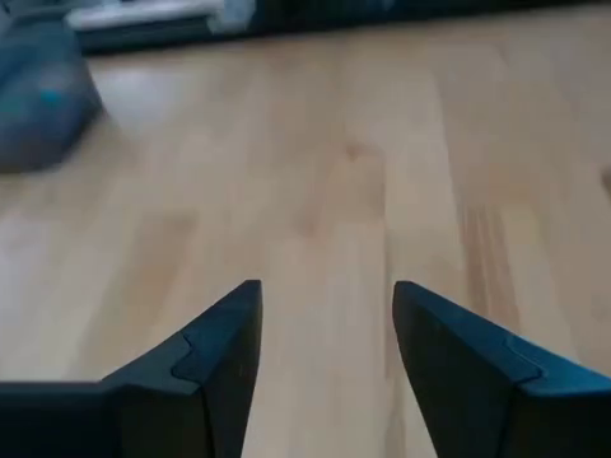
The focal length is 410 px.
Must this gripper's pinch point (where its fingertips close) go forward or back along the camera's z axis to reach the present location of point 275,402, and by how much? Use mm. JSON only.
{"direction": "forward", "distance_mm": 103}

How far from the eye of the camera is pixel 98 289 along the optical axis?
0.28 meters

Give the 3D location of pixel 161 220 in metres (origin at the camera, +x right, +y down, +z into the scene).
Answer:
(-0.112, -0.006, 0.316)

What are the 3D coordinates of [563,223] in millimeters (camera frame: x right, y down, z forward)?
(160, -3, 262)

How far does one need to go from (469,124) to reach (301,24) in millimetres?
262

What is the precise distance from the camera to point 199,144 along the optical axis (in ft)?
1.24

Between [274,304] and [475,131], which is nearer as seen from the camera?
[274,304]

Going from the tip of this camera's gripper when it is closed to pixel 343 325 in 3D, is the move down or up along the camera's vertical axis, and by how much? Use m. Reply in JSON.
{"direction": "down", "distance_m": 0.035}

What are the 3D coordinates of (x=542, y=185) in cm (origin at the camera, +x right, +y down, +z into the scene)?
(16.1, -3.0, 28.5)

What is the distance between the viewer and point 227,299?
92 mm

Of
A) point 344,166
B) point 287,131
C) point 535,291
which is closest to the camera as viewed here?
point 535,291

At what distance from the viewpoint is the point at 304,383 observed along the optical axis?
21.7 cm

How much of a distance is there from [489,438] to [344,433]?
0.491ft

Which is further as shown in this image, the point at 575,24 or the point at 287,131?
the point at 575,24

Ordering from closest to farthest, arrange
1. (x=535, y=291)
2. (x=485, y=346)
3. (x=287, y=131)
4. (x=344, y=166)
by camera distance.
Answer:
(x=485, y=346)
(x=535, y=291)
(x=344, y=166)
(x=287, y=131)

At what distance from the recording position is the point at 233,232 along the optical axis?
0.30m

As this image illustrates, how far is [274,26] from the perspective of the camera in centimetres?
49.8

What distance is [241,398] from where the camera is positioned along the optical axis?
0.274ft

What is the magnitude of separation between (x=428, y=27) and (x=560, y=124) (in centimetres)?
20.6

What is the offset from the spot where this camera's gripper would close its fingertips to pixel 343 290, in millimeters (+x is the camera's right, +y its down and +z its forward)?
(17, 17, 142)

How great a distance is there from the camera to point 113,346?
0.813 feet

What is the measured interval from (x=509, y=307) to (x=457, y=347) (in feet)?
0.59

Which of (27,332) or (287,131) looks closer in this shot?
(27,332)

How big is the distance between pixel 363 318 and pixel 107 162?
0.937ft

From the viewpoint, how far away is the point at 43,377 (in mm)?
240

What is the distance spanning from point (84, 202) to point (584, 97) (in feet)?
1.39

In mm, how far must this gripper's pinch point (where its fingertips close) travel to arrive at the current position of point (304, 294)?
146
